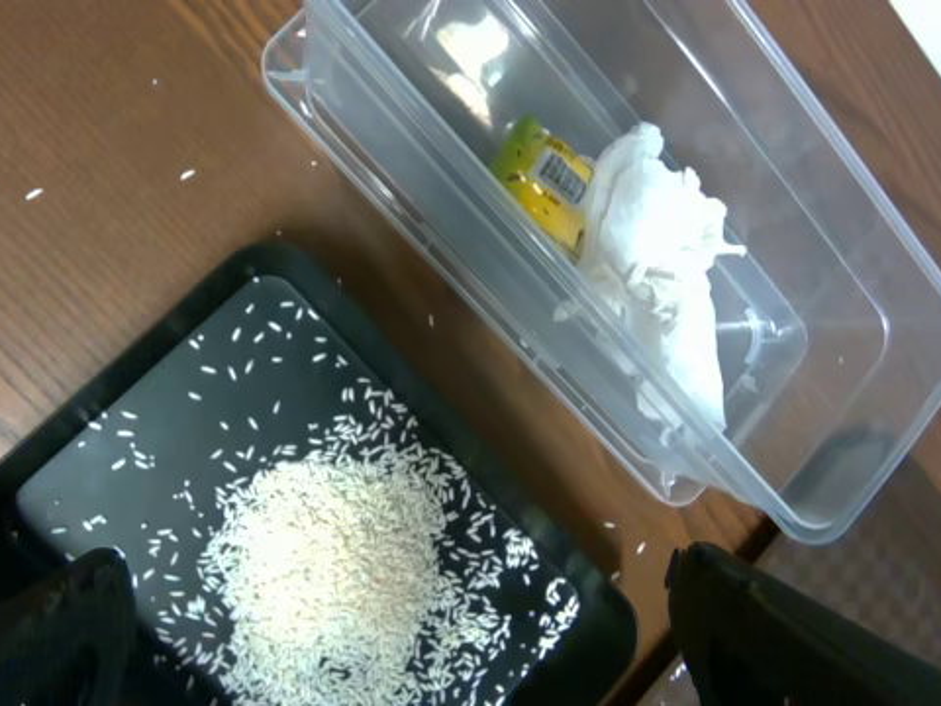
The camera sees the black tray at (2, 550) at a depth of 271 millimeters.
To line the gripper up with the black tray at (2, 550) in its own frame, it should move 169 millimeters to the left and 123 millimeters down.
